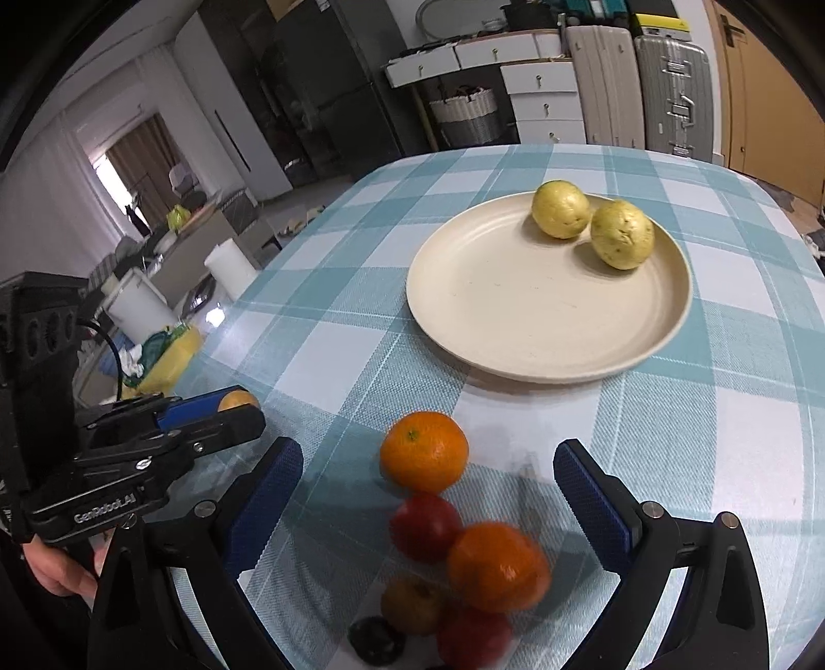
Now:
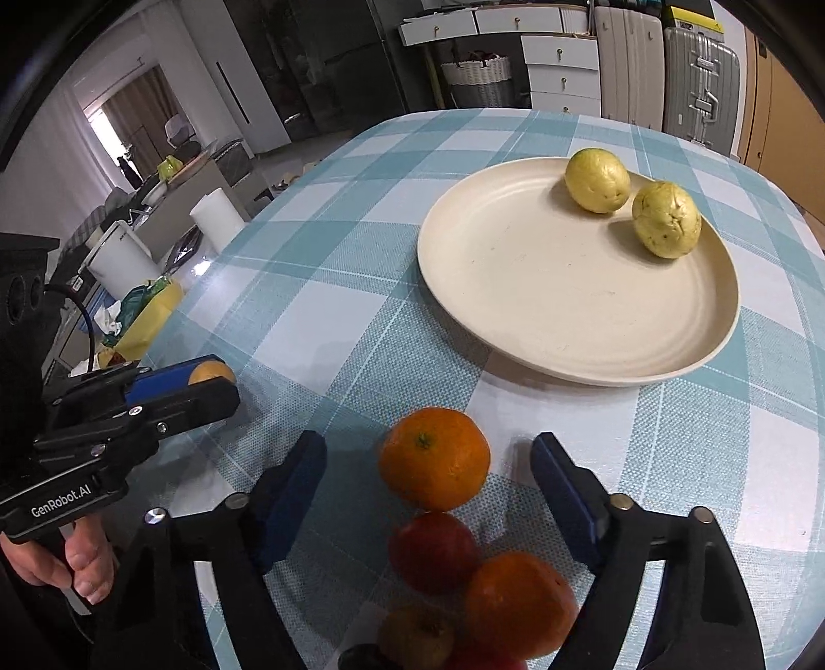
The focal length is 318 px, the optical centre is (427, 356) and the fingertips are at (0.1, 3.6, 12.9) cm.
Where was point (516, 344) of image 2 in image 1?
[492, 358]
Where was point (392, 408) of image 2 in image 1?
[392, 419]
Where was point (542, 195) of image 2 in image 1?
[516, 228]
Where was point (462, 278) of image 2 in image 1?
[445, 309]
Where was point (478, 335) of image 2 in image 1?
[459, 355]
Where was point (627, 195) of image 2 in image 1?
[587, 218]
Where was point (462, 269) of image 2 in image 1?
[445, 301]
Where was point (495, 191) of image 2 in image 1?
[474, 230]
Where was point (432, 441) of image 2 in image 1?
[417, 436]
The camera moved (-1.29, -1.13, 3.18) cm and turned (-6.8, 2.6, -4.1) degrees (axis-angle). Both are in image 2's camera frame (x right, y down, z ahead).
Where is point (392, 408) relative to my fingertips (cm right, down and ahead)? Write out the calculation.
In image 1: (392, 419)
Lens distortion: small
Without the rotation = (392, 419) rotated by (6.8, -2.6, 4.1) degrees = (375, 378)
Shift in y = 378 − 408 = -30 px
Pixels from centre = 378 − 356 = 22 px
Depth = (focal length × move down − pixels from centre × move ahead) ÷ shift = (318 × (-1.13) − 22 × 3.18) ÷ (-30) = (-359.34 − 69.96) ÷ (-30) = -429.3 ÷ (-30) = 14.3 cm
Right of the camera = (x − centre x) × depth ÷ focal length = (392 − 427) × 14.3 ÷ 318 = -1.6 cm
Down from the camera = (y − centre y) × depth ÷ focal length = (408 − 356) × 14.3 ÷ 318 = 2.3 cm
From the fingertips = (right, down, depth) − fingertips = (-1.6, 2.3, 14.3) − (0.1, 3.6, 12.9) = (-1.7, -1.3, 1.4) cm
Between the fingers? no
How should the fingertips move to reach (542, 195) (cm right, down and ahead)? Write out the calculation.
In image 1: (516, 228)
Lens distortion: too large to triangulate
Estimated depth ≈ 19.8 cm
Right of the camera ≈ 8.4 cm
Down from the camera ≈ -11.7 cm
From the fingertips = (right, down, depth) − fingertips = (8.4, -11.7, 19.8) − (0.1, 3.6, 12.9) = (8.3, -15.3, 6.9) cm
Between the fingers? no
